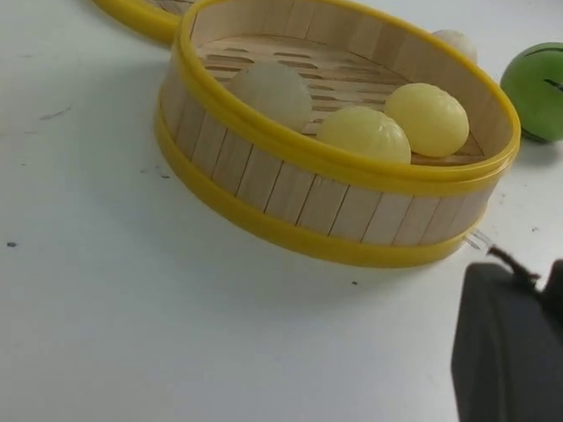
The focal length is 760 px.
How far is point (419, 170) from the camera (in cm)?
40.6
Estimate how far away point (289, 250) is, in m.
0.425
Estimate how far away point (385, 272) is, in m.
0.429
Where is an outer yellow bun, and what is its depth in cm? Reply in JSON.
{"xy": [428, 114], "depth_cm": 48.1}
